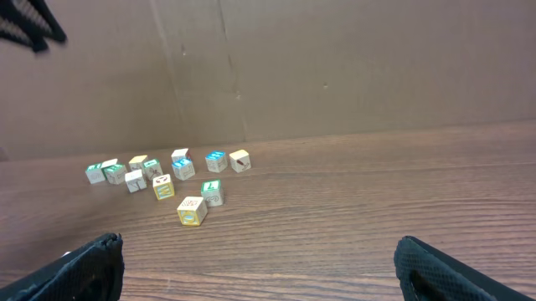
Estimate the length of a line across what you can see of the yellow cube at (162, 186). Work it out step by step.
Physical size ≈ 4.1 cm
Edge pixels: (160, 176), (166, 197)
Apparent size = sqrt((166 - 160)^2 + (197 - 176)^2) = 22 px
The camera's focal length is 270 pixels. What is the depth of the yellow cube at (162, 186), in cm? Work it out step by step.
Distance from the camera = focal length * physical size / apparent size = 270 * 4.1 / 22 = 50.3 cm
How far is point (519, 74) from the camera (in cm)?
51.5
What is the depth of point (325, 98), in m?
0.587
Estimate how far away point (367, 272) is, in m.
0.289
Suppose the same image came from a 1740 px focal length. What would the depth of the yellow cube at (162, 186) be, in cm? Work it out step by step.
Distance from the camera = focal length * physical size / apparent size = 1740 * 4.1 / 22 = 324.3 cm
